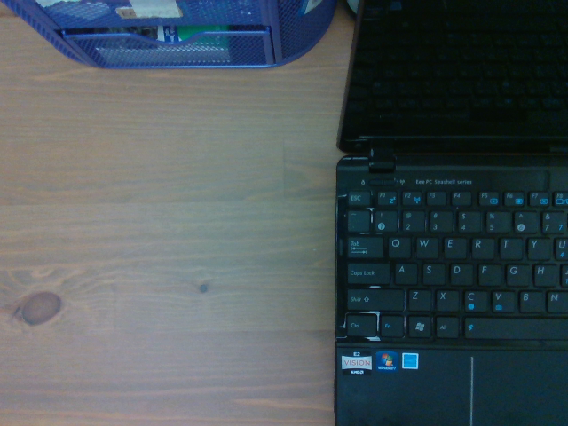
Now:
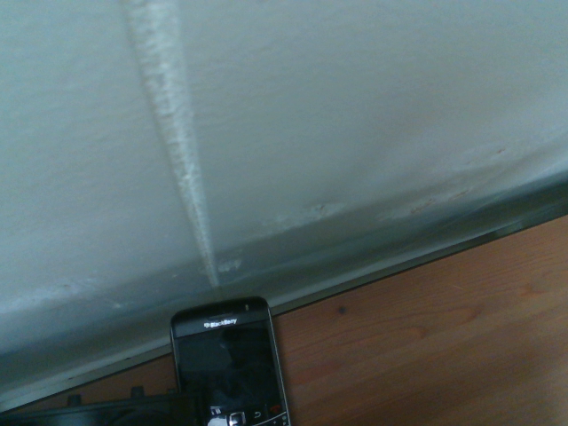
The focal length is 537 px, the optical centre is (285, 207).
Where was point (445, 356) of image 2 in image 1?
out of view
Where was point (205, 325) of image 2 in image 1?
out of view
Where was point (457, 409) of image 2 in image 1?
out of view
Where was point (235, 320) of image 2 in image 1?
out of view
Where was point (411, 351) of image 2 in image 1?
out of view
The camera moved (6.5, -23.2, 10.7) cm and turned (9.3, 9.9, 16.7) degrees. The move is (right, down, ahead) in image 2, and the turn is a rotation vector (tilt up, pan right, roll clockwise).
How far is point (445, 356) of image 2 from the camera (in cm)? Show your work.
Same point in image 1: out of view, so can't triangulate
Depth by eye ≈ 34.0 cm
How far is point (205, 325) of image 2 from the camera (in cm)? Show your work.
Same point in image 1: out of view, so can't triangulate
Depth by eye ≈ 30.7 cm
